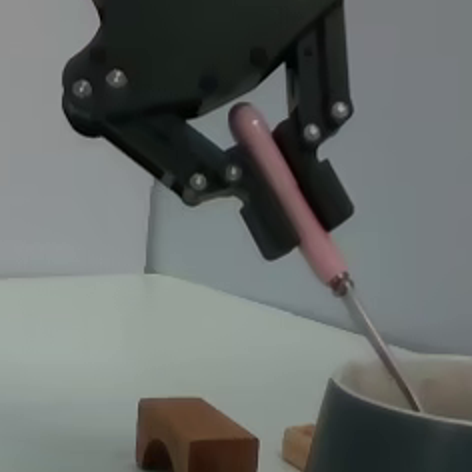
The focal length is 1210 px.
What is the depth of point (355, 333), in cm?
82.6
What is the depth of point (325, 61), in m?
0.35
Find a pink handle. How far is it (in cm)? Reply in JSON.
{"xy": [247, 125], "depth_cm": 35.2}
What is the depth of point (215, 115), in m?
0.93
